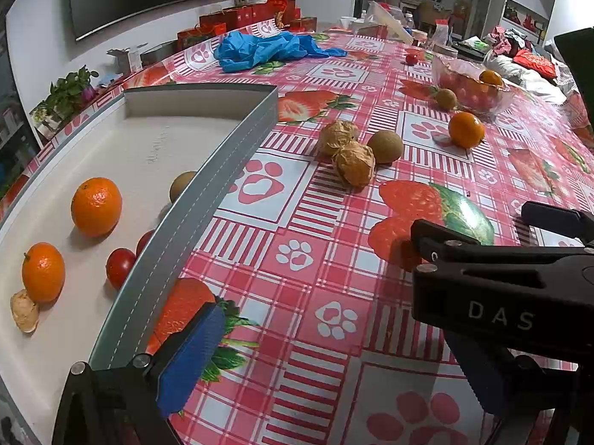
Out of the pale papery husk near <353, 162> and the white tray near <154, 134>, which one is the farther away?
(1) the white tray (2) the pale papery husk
1
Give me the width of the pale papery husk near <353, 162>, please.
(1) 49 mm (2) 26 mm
2
